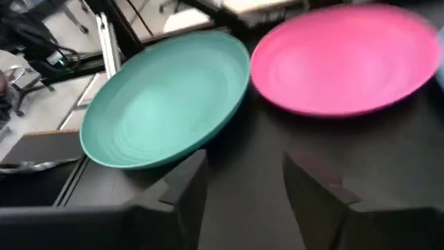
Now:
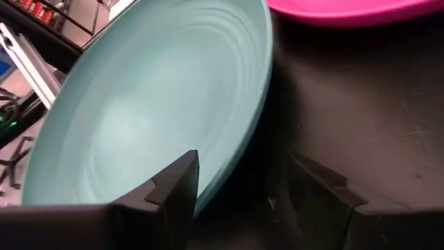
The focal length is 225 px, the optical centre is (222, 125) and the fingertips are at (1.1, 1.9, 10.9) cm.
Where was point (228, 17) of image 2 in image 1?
[235, 68]
